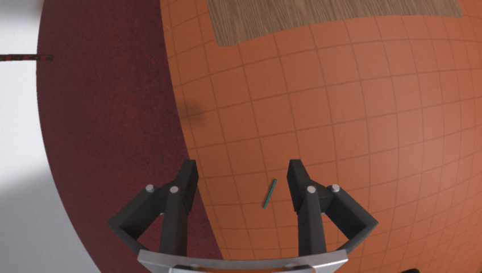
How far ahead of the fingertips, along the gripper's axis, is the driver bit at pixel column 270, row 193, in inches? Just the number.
2.6
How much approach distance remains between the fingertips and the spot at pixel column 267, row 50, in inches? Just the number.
5.3
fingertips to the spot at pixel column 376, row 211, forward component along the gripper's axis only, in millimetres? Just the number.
23
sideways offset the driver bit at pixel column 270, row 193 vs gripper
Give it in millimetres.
right 36
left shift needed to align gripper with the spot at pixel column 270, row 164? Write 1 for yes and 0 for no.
0
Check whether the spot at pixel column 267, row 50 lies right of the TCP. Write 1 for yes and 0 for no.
1
